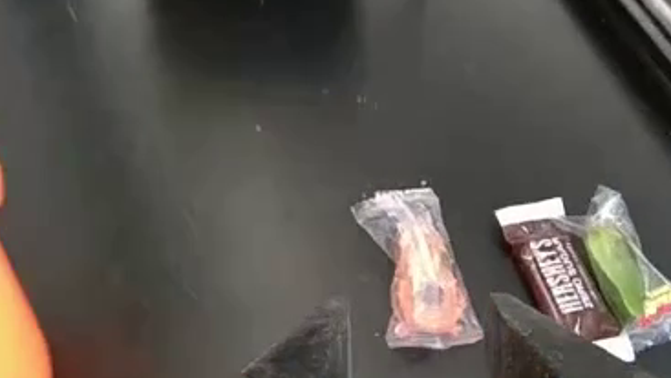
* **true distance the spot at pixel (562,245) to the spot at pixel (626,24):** 168mm
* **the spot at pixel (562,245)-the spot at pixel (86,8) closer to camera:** the spot at pixel (562,245)
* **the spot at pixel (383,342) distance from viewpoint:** 225mm
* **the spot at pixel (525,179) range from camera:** 278mm
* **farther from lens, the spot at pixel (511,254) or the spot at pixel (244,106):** the spot at pixel (244,106)
